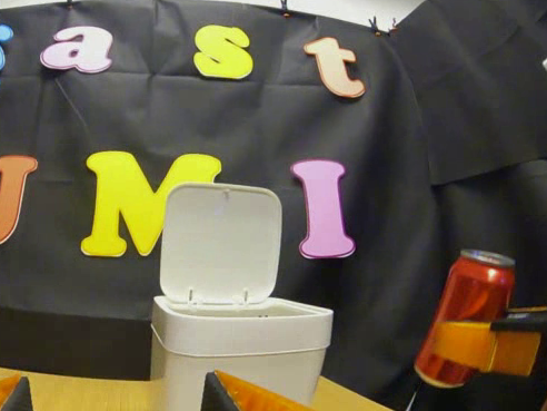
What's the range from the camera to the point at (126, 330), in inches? 26.1 in
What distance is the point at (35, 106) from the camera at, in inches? 29.5 in
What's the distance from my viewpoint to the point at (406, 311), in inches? 34.5 in
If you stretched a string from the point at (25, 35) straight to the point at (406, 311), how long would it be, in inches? 56.3 in
